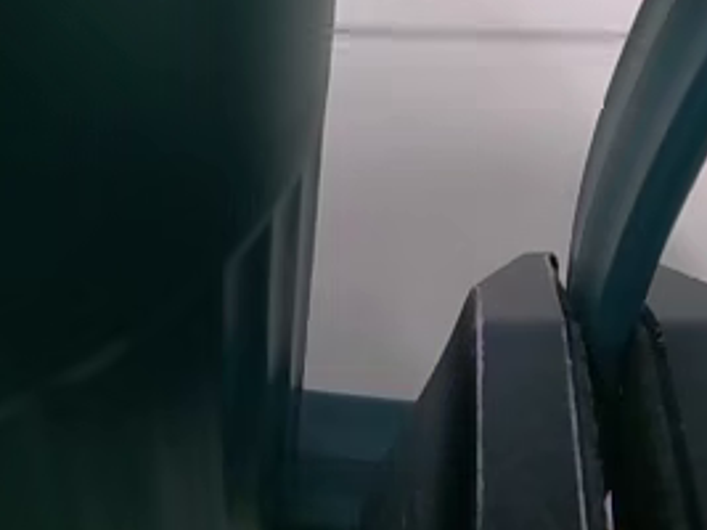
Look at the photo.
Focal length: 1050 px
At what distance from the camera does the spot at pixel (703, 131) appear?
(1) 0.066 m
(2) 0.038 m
1
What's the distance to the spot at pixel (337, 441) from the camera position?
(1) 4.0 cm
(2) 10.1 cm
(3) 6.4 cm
2
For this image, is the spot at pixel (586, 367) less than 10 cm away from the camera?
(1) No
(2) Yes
2
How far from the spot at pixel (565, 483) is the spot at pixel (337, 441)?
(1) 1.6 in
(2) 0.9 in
1
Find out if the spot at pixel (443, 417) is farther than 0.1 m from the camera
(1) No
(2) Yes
1
